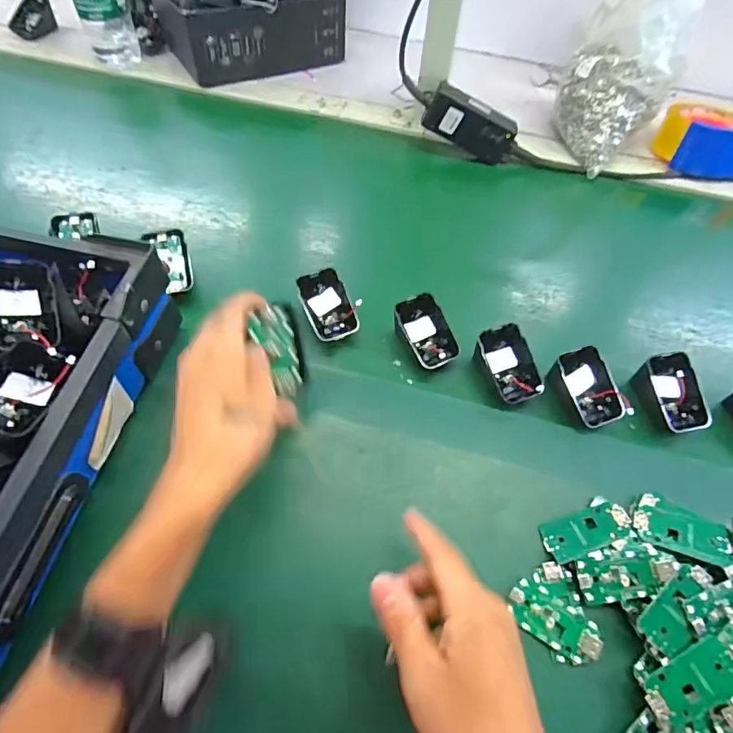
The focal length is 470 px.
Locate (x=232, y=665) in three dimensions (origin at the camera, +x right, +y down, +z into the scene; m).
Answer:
(-0.087, 0.194, 0.305)

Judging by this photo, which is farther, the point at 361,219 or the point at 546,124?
the point at 361,219

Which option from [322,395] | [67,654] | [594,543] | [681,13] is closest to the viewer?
[67,654]

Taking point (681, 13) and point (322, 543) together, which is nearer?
point (322, 543)

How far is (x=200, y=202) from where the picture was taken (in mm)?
563

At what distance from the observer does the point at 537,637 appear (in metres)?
0.330

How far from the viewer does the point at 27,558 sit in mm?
300

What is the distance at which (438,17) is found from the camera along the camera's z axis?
0.549 meters

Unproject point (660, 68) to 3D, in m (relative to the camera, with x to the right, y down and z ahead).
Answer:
(0.326, -0.330, 0.523)

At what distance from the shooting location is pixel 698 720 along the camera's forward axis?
12.04 inches

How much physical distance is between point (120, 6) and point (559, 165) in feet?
2.101

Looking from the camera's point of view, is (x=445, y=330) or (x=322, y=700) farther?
(x=445, y=330)

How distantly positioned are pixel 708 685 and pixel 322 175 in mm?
711

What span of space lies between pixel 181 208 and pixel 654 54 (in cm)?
55.3

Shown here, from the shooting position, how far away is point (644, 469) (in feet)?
1.373

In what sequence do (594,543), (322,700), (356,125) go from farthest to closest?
1. (356,125)
2. (594,543)
3. (322,700)

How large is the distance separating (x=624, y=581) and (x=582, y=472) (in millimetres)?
92

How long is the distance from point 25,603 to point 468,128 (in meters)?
0.644

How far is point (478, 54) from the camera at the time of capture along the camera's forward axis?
0.846m

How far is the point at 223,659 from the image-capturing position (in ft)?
0.995

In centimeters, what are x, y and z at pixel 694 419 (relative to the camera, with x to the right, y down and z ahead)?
(29.4, 4.8, 42.3)

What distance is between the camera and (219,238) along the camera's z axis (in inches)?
20.70
